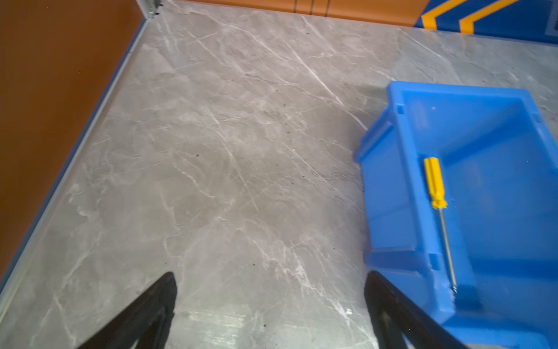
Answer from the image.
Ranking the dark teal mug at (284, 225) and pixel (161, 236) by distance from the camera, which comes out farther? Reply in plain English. The camera can't see the dark teal mug from here.
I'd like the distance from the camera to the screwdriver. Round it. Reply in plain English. The screwdriver is at a depth of 28 cm.
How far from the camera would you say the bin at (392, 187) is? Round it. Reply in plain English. The image puts the bin at (392, 187) at a depth of 21 cm.
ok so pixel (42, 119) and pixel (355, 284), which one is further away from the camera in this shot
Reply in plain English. Between pixel (42, 119) and pixel (355, 284), the greater distance from the camera belongs to pixel (42, 119).
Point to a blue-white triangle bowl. I can't tell, because I don't see any blue-white triangle bowl.
